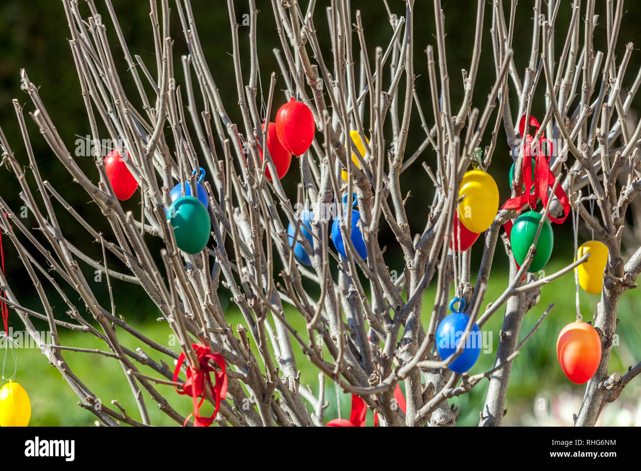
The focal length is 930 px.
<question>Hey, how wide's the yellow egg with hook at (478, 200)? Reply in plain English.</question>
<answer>Probably around 3.8 cm.</answer>
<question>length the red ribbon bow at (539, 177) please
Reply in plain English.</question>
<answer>About 10.2 cm.</answer>
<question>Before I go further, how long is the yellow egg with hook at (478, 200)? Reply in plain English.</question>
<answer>That's around 6.2 cm.</answer>
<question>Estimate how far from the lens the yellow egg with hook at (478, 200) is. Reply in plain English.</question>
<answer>Roughly 89.5 cm from the viewpoint.</answer>
